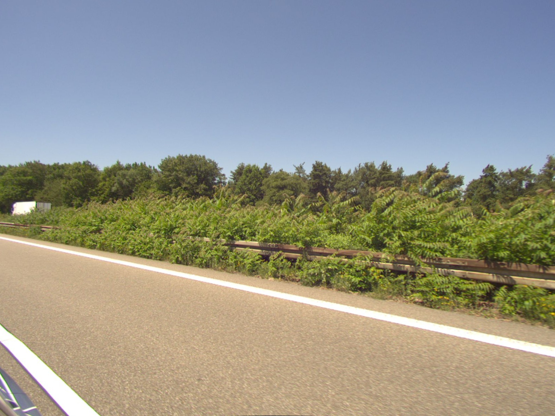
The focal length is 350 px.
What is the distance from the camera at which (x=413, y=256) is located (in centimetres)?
604

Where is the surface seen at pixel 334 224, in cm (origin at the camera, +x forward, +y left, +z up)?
(801, -131, -38)

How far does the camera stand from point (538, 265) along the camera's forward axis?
492 centimetres

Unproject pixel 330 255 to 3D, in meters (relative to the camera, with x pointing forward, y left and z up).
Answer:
(6.97, -1.07, -0.92)

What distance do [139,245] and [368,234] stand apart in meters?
7.78

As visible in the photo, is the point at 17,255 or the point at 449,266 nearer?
the point at 449,266

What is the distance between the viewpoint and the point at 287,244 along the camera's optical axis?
7.92 m

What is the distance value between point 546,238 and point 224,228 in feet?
24.1

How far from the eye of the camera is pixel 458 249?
6031mm

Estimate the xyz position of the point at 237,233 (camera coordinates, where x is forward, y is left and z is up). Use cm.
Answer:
(926, 108, -66)

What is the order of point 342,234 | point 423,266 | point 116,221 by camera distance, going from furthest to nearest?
point 116,221 > point 342,234 > point 423,266

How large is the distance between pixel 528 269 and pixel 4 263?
12508 millimetres

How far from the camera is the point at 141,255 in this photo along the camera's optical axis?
11485 millimetres

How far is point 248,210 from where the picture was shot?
31.9ft

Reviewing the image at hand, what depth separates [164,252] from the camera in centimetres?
1082

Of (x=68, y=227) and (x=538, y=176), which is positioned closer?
(x=68, y=227)

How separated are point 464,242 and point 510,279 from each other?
3.56 ft

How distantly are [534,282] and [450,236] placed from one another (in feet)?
5.48

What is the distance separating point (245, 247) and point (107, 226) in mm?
7969

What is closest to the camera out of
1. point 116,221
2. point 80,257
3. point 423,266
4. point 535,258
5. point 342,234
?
point 535,258

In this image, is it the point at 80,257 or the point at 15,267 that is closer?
the point at 15,267

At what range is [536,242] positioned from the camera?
16.3ft

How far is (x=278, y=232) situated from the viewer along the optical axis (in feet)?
27.7
